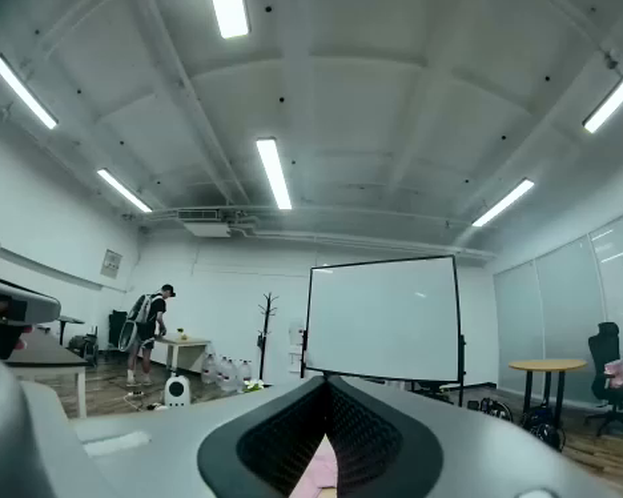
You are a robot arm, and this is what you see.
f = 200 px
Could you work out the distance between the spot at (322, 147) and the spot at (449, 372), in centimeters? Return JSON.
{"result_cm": 310.0}
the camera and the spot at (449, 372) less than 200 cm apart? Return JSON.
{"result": true}
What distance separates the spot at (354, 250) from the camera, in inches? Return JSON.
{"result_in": 156.5}
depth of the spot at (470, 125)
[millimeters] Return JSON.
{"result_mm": 2098}
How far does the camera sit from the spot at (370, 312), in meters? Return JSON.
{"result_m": 1.415}
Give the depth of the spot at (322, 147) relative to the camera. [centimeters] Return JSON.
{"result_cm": 291.4}
